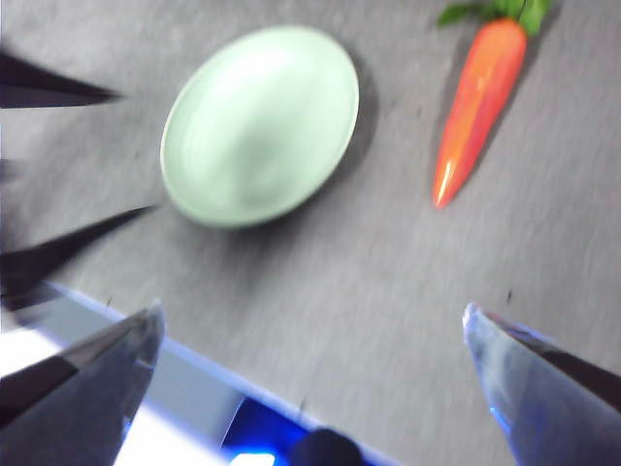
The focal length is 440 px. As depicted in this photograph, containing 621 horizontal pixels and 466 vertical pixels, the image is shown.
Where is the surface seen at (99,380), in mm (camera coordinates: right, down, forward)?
(-48, 32, 96)

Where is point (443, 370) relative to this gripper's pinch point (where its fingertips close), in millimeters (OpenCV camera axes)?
(84, 67, 159)

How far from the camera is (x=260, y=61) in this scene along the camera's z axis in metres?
0.450

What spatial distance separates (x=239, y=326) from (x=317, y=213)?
0.114 meters

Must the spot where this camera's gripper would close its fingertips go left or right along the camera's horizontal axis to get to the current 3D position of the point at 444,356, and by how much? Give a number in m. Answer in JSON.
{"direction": "right", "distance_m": 0.085}

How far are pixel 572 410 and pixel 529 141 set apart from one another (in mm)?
278

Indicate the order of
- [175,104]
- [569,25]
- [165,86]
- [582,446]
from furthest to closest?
[165,86] → [175,104] → [569,25] → [582,446]

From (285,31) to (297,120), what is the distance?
8.8 centimetres

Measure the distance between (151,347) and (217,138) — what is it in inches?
13.79

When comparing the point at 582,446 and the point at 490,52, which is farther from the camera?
the point at 490,52

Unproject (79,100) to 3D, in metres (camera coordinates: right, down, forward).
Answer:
(-0.132, -0.072, 0.242)

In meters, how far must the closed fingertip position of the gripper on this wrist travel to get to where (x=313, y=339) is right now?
0.207

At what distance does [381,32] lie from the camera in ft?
1.350

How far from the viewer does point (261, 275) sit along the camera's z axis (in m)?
0.369

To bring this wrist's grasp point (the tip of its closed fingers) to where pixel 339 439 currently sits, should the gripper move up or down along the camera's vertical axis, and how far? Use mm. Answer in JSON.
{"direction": "down", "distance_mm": 83}

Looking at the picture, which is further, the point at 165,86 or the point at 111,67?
the point at 111,67

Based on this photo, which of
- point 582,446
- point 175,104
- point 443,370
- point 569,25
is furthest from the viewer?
point 175,104

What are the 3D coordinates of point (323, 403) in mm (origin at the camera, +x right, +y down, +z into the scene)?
(4, 123, 314)

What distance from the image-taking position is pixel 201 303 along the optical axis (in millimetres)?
381

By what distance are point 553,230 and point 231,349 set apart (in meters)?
0.256

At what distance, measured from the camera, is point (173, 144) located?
17.56 inches

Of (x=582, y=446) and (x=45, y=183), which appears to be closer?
(x=582, y=446)

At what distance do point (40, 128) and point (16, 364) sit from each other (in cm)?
29.4

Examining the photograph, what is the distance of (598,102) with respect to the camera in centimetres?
31.6

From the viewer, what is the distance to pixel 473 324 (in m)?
0.129

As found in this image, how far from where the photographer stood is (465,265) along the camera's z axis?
31.1 cm

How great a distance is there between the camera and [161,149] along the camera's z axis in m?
0.431
